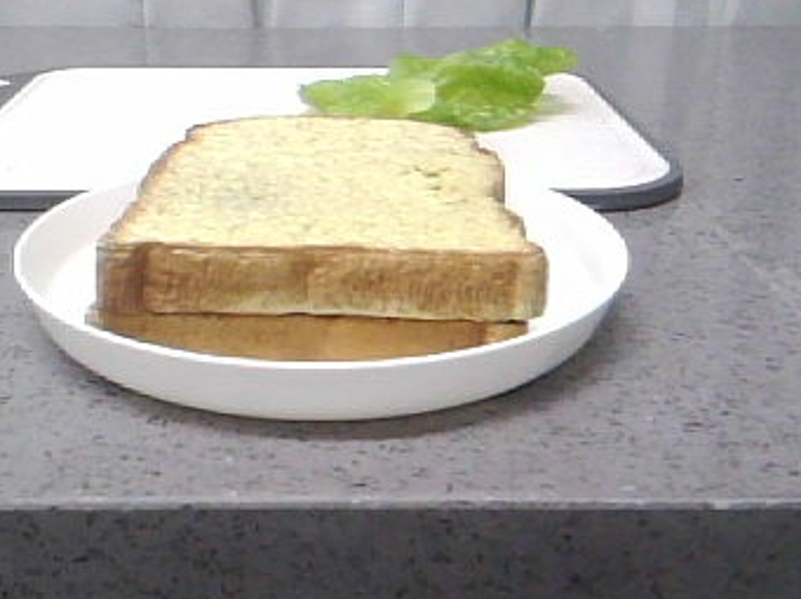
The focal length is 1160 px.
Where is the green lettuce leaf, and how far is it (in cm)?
(478, 88), 54.5 cm
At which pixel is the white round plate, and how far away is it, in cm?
(64, 250), 37.8 cm
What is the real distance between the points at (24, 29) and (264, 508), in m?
0.676
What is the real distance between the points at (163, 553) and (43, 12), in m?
0.668
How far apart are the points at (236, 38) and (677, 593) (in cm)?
66.2
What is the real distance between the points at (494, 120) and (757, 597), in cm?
31.6
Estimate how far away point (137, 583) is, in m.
0.267
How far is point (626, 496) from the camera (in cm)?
26.1
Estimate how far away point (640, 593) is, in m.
0.268
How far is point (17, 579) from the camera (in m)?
0.266
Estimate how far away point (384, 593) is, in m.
0.268
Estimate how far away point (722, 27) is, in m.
0.855
